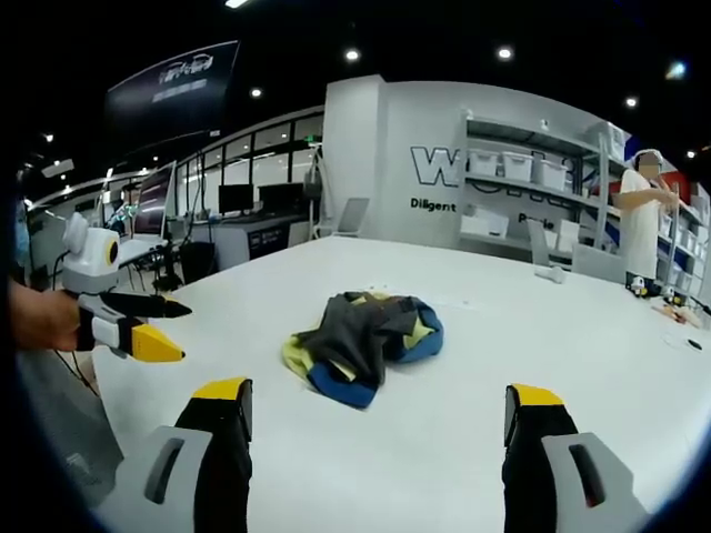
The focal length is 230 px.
quick check: the point at x=451, y=122 or the point at x=204, y=190 closer to cam?
point at x=451, y=122
Quick check: how far is the point at x=264, y=272 from the point at x=318, y=141? In metres, please. A rough figure will do.
3.4
Could you estimate how far the point at x=429, y=97 is from the camera? In metres, please. A rough figure will do.
2.1
depth check: the point at x=264, y=272 beyond the point at x=318, y=141? Write 1 for yes and 0 for no.
0
